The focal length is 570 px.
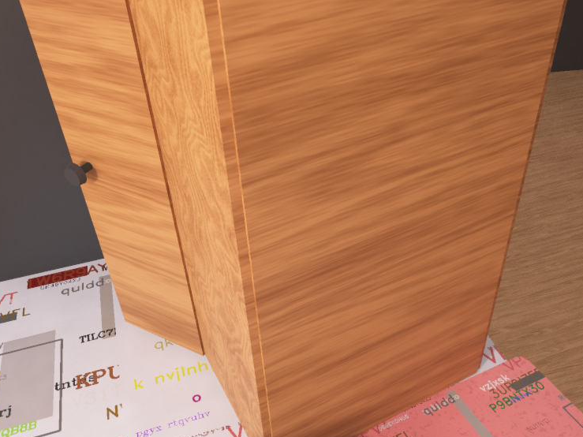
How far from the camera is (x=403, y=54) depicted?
0.414 m

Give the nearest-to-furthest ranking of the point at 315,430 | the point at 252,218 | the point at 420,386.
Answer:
the point at 252,218 → the point at 315,430 → the point at 420,386

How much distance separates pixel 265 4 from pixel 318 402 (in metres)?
0.420

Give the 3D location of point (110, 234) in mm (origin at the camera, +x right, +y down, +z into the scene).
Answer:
(-236, 21, 735)

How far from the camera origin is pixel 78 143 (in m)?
0.657

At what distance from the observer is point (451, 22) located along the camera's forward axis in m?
0.419

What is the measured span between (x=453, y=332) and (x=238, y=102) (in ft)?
1.391

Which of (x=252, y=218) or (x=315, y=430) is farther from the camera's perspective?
(x=315, y=430)

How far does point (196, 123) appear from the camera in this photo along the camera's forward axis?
0.431 m

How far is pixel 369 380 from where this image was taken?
63.0cm

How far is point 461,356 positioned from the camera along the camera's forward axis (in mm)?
704

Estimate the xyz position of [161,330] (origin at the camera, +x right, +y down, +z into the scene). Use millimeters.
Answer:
(-187, 160, 810)

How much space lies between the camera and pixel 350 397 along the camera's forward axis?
0.630 m

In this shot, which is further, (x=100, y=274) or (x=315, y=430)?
(x=100, y=274)

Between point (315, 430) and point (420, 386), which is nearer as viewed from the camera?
point (315, 430)

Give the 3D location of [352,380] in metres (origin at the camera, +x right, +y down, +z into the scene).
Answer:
(0.066, 0.176, 0.613)

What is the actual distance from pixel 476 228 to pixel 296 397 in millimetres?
253

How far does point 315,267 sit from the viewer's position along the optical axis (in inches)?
19.24

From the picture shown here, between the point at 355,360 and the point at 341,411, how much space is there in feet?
0.259

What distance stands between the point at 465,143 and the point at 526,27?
0.342 ft

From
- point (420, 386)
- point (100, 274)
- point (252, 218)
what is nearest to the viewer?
point (252, 218)

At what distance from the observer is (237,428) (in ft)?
2.300

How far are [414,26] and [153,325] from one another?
1.896ft
